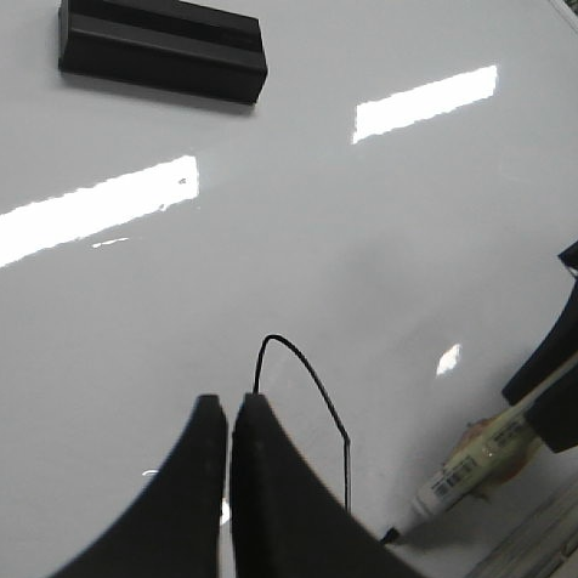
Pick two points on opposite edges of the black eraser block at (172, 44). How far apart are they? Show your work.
Actual size ≈ 12.2 cm
Endpoints: (59, 25), (265, 61)
Size in pixels = √((265 − 59)² + (61 − 25)²) = 209 px
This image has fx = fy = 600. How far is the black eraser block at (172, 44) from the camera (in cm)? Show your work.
Depth = focal length × actual size ÷ size in pixels = 600 × 12.2 ÷ 209 = 35.0 cm
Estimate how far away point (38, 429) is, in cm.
25.7
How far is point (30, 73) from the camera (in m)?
0.341
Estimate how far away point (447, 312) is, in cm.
36.7
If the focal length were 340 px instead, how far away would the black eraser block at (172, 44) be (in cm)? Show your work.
Depth = focal length × actual size ÷ size in pixels = 340 × 12.2 ÷ 209 = 19.8 cm
